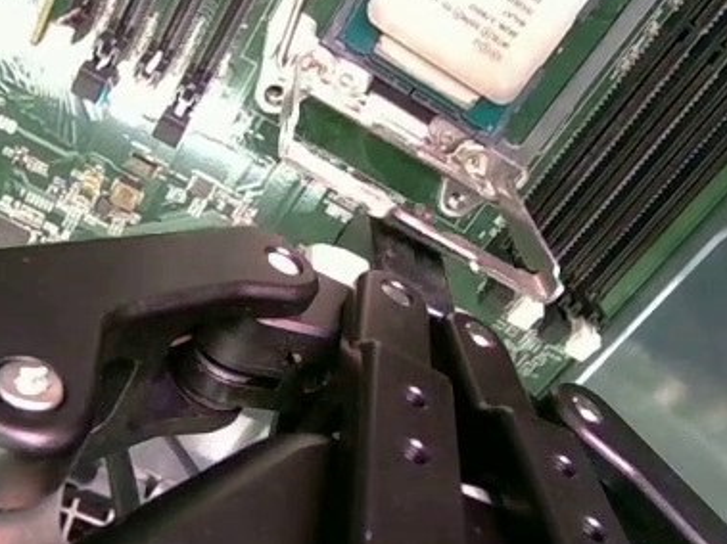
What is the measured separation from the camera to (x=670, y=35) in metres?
0.19

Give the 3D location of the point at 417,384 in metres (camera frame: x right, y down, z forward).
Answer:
(0.007, 0.014, 0.097)

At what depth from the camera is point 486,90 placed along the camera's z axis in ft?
0.61

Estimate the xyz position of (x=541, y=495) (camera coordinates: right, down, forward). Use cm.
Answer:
(2.0, 2.6, 8.7)

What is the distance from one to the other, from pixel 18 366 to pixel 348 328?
0.05 meters

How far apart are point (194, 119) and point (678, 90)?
12.2 cm

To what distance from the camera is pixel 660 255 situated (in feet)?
0.71

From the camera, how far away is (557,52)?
18.8 cm

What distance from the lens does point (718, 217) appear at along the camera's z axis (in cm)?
21.1

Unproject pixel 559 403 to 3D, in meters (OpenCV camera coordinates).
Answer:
(0.030, 0.021, 0.119)

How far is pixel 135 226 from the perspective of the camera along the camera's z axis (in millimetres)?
207

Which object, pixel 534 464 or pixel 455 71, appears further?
pixel 455 71

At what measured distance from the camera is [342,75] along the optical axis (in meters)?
0.18

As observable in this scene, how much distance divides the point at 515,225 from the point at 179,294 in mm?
130

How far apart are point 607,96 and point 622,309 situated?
0.212 ft

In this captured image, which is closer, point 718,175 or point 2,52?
point 2,52

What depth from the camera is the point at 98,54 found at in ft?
0.56

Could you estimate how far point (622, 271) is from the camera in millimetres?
217

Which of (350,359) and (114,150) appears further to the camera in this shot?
(114,150)

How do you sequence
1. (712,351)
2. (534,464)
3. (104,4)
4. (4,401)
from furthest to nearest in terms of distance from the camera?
(712,351) > (104,4) > (534,464) > (4,401)

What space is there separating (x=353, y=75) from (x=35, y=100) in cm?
8.1

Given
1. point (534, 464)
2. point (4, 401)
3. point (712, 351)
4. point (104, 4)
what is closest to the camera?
point (4, 401)

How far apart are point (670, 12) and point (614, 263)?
67 millimetres
